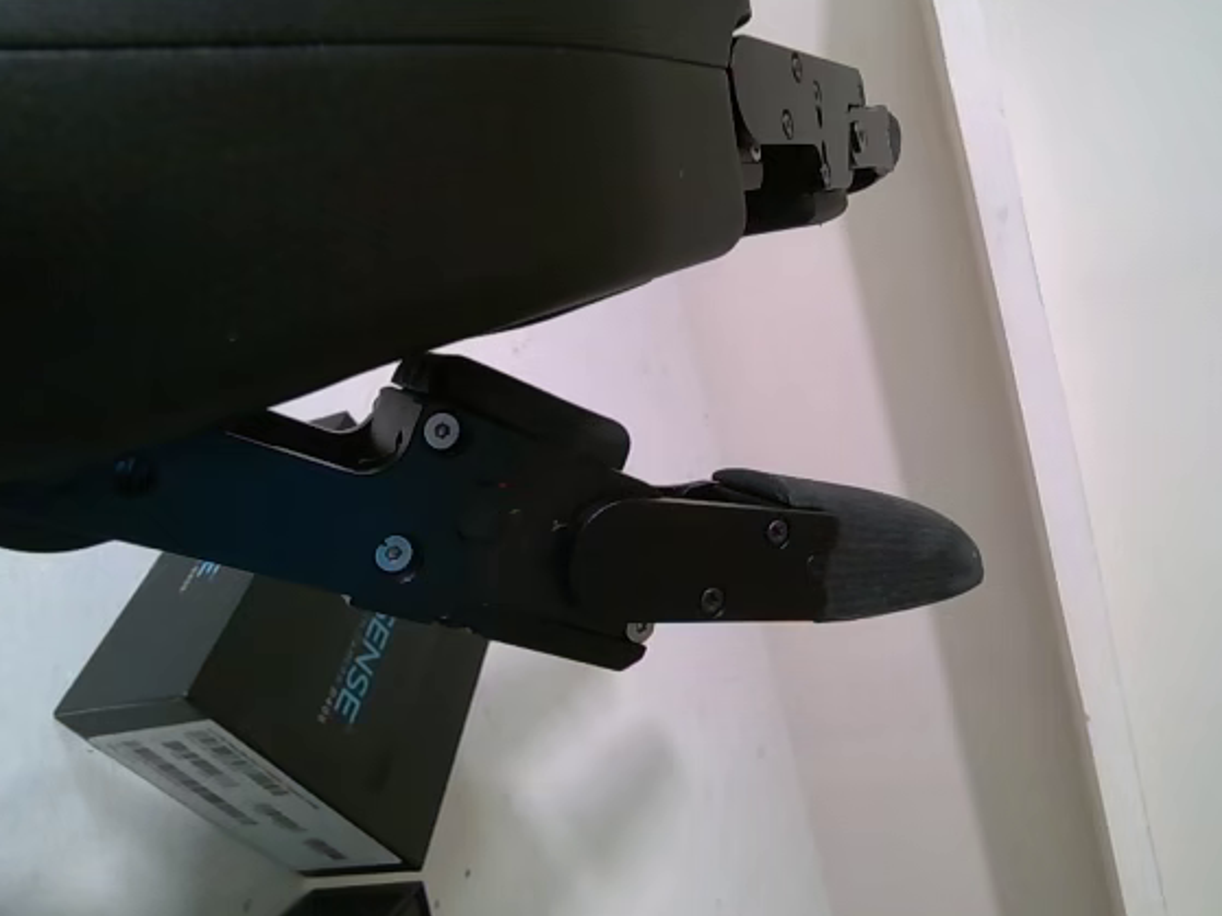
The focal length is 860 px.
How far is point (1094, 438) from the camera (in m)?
0.497
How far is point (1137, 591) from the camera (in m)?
0.509
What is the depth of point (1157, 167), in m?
0.461
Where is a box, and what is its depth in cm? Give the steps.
Pixel: (296, 715)
Edge pixels: (85, 667), (449, 771)
Size in pixels = sqrt((449 - 85)^2 + (771 - 667)^2) = 379 px
True size ≈ 8.6 cm
Distance = focal length * true size / size in pixels = 860 * 8.6 / 379 = 19.5 cm
